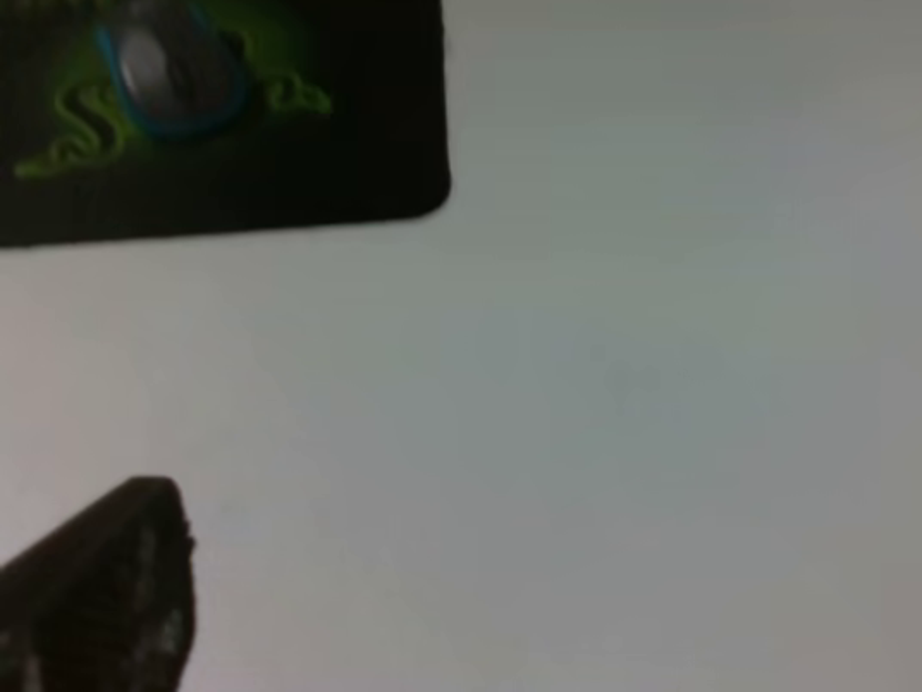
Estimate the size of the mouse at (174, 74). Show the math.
Physical size: about 7.9 cm
Edges: (122, 5), (216, 131)
Size in the image = sqrt((216 - 122)^2 + (131 - 5)^2) = 157 px
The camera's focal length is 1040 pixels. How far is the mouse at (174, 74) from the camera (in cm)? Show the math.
Depth = focal length * physical size / size in the image = 1040 * 7.9 / 157 = 52.3 cm
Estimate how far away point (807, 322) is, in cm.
45.7
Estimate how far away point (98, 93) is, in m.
0.545
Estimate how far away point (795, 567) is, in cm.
39.0
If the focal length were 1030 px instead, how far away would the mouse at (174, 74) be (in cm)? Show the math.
Depth = focal length * physical size / size in the image = 1030 * 7.9 / 157 = 51.8 cm
